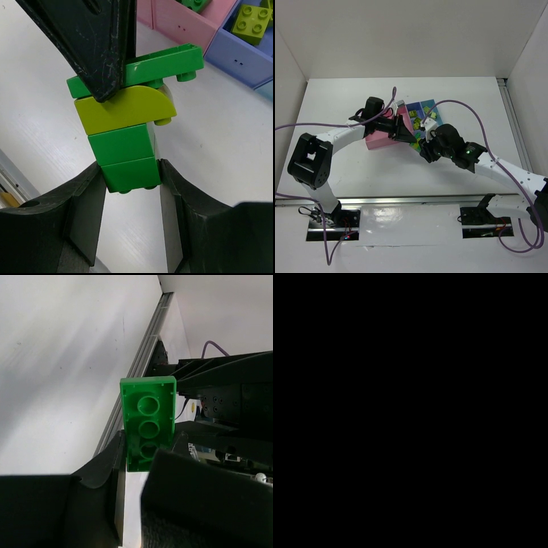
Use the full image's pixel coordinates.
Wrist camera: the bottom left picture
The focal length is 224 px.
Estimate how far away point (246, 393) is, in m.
0.186
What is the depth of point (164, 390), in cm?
12.7
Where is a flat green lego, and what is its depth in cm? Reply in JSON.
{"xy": [149, 416], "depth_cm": 13.4}
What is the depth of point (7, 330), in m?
0.226
